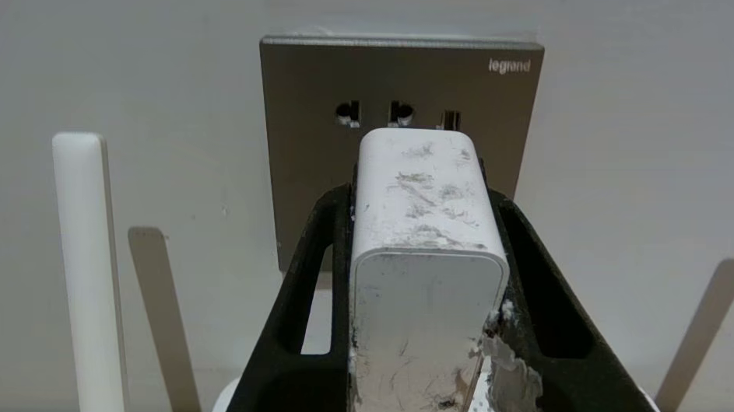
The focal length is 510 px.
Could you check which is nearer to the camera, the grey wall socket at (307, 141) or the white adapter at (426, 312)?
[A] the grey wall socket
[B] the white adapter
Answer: B
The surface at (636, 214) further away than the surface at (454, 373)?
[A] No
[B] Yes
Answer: B
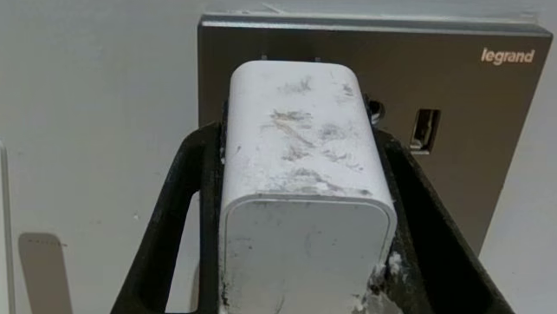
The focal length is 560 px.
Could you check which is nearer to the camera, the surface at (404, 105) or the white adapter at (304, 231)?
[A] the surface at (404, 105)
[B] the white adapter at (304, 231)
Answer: B
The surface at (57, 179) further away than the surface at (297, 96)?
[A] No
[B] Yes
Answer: B
